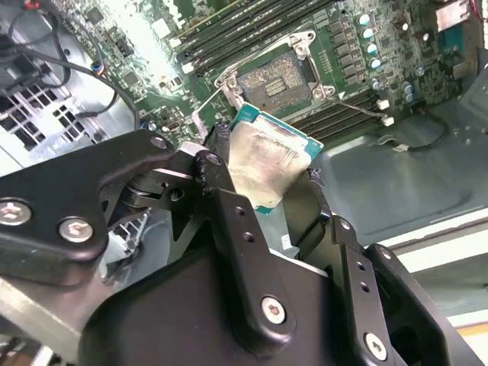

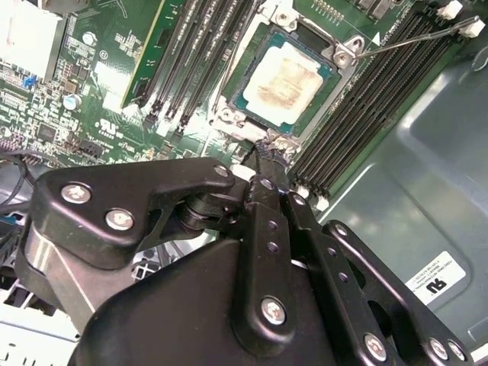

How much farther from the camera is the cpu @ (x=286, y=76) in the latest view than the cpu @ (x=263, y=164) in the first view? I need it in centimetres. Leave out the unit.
4.8
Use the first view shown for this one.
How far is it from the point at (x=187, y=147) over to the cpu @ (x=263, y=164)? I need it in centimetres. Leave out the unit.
4.1
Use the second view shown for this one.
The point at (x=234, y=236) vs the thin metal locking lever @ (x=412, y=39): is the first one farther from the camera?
No.
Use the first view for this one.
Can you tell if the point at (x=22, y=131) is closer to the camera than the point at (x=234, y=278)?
No.
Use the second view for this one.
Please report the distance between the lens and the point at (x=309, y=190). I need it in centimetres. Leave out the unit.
23.8
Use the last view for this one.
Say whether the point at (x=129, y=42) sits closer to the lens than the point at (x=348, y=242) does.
No.
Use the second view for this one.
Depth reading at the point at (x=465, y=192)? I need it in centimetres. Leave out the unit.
15.8
